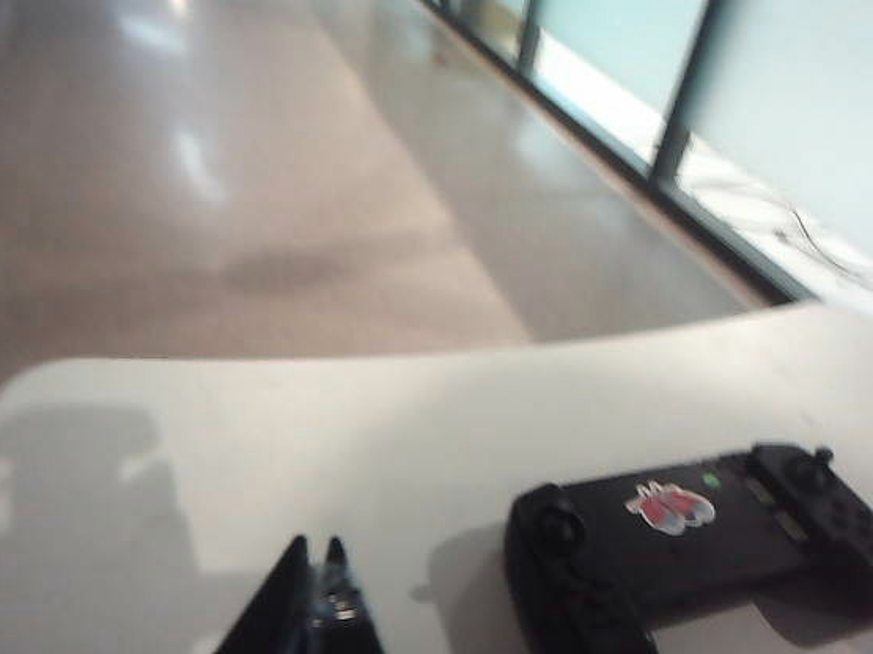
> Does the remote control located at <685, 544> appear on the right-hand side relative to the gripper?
yes
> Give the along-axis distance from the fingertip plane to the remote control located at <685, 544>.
The remote control located at <685, 544> lies ahead of the gripper tips, along the gripper axis, by 8.5 in.
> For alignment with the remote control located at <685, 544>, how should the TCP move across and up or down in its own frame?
In the gripper's frame, pointing the fingers straight at the remote control located at <685, 544> calls for a shift of 6.9 in right and 9.6 in down.
